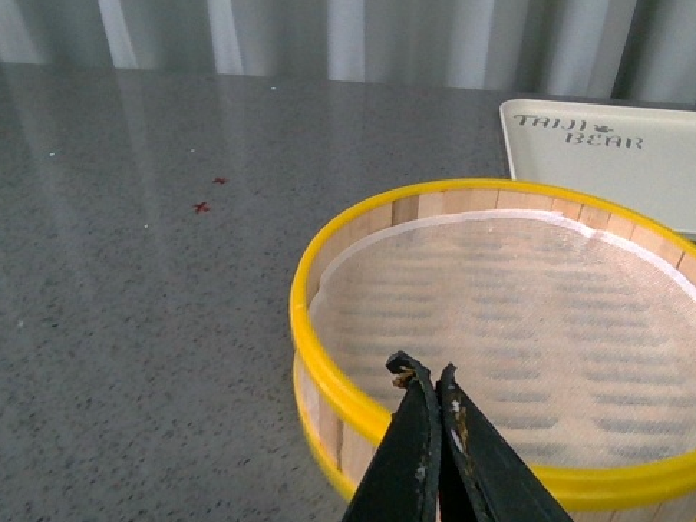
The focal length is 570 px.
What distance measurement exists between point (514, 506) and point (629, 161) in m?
0.572

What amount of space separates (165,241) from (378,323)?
0.197 metres

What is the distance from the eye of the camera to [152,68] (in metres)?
0.755

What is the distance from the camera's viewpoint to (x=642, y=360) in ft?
0.915

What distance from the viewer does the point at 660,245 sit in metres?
0.313

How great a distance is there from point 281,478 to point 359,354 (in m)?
0.067

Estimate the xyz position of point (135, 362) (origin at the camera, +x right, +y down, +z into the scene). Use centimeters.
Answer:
(-11.6, 5.6, 31.7)

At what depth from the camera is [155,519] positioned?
0.239 metres

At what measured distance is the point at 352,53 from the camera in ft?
2.307

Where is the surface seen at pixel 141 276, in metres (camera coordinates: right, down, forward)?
(-0.136, 0.010, 0.384)

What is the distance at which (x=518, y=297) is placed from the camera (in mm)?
321

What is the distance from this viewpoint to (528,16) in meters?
0.669

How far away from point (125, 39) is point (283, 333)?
55.7cm

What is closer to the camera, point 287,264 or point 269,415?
point 269,415

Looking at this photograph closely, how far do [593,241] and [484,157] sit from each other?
0.226 m

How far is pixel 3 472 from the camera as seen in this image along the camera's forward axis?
0.848 ft

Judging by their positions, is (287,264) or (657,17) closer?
(287,264)

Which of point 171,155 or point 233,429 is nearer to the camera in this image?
point 233,429

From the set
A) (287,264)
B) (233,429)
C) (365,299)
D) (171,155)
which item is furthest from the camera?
(171,155)

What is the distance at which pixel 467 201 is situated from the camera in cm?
36.1

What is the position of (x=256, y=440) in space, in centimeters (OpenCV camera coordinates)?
(-4.4, 8.6, 27.2)

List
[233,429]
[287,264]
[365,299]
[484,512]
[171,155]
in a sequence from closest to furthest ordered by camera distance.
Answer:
[484,512] → [233,429] → [365,299] → [287,264] → [171,155]

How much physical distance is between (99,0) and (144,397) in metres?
0.600
